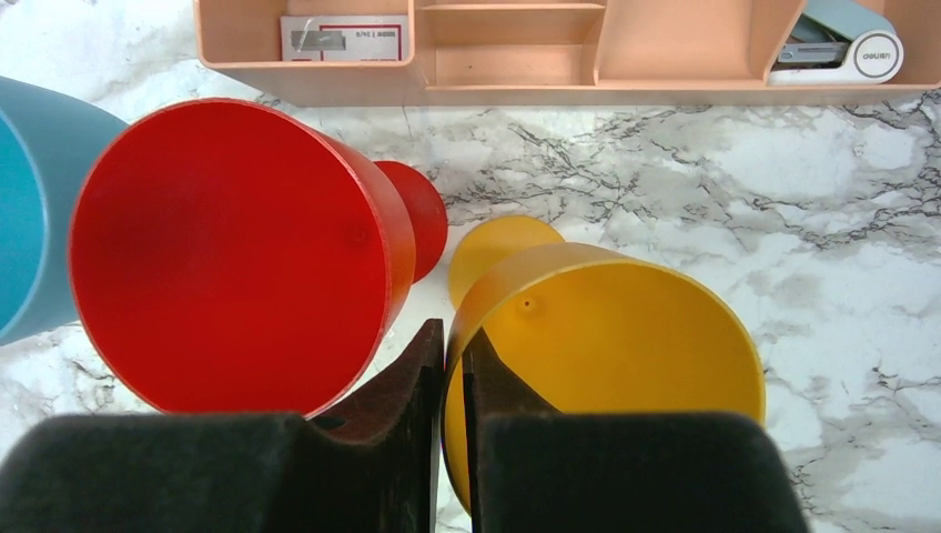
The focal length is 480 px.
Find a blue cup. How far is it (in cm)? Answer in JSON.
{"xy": [57, 130], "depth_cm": 12.7}
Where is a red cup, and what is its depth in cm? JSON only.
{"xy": [250, 238], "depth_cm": 17.4}
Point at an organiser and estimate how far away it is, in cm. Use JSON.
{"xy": [573, 52], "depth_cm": 25.3}
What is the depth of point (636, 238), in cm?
28.0
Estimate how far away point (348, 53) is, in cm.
25.0
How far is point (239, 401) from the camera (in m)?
0.135
